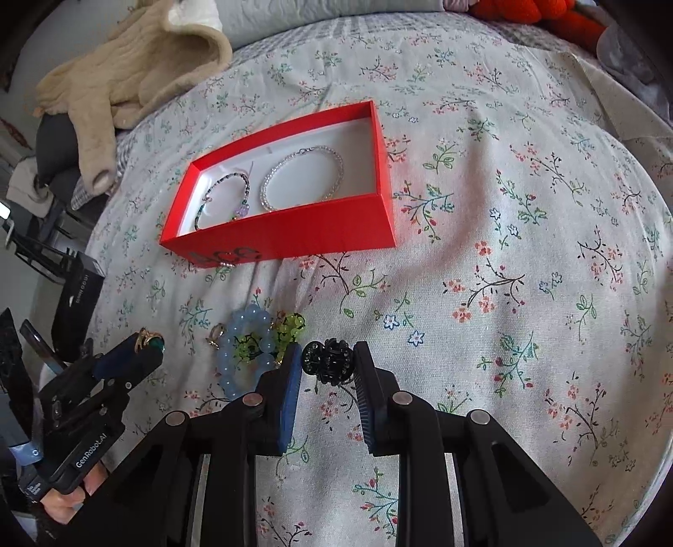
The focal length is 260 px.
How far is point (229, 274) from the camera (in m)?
0.21
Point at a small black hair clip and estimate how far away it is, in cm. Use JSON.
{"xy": [326, 362], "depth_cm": 11.1}
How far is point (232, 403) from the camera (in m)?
0.07
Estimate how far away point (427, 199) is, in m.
0.17
